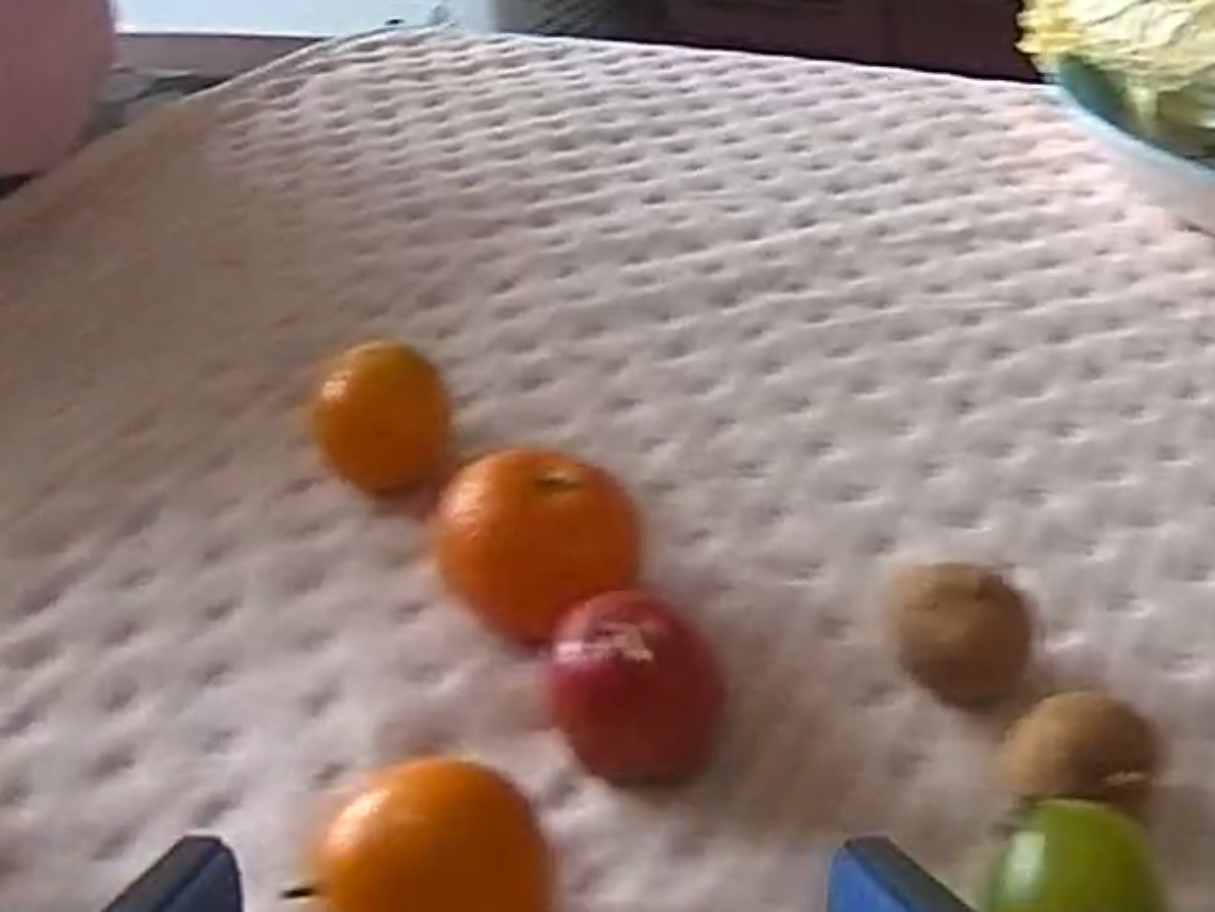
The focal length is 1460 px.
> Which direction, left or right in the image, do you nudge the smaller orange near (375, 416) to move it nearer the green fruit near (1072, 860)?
Right.
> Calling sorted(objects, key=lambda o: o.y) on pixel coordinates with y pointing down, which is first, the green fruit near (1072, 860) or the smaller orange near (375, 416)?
The smaller orange.
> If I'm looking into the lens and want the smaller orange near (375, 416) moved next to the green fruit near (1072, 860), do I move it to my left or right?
Left.
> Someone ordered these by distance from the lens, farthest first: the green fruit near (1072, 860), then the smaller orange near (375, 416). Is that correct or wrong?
Wrong.
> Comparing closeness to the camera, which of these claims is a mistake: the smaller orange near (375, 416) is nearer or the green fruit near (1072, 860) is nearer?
The smaller orange is nearer.
